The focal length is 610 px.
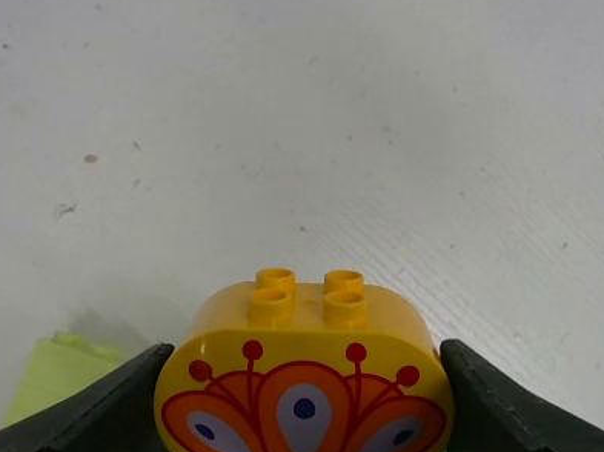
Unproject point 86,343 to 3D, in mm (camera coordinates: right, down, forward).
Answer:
(-95, 52, 268)

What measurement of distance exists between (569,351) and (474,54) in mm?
163

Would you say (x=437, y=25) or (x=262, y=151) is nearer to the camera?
(x=262, y=151)

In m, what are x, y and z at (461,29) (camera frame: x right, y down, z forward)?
(0.086, -0.104, 0.329)

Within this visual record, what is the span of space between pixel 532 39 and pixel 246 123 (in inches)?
6.39

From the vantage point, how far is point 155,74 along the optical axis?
0.310 m

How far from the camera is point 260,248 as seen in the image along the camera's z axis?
29.5cm

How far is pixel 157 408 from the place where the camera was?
0.123 m

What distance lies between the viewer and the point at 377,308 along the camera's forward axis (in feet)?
0.431

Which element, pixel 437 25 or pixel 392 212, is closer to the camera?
pixel 392 212

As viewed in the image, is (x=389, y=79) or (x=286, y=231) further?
(x=389, y=79)

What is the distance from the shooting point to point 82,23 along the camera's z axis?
1.028 ft

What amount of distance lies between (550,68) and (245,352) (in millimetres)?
279

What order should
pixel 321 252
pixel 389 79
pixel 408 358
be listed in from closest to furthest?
pixel 408 358 → pixel 321 252 → pixel 389 79

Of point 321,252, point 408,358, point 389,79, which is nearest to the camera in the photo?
point 408,358

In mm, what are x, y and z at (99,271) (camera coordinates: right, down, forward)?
(-94, 22, 287)

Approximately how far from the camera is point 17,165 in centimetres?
29.5

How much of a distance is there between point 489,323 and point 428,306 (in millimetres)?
32

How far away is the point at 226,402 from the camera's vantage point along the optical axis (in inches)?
4.77

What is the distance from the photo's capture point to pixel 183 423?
0.407 ft

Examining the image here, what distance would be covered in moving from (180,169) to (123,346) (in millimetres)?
88

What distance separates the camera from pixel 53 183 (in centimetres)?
29.4

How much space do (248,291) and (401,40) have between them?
227 millimetres
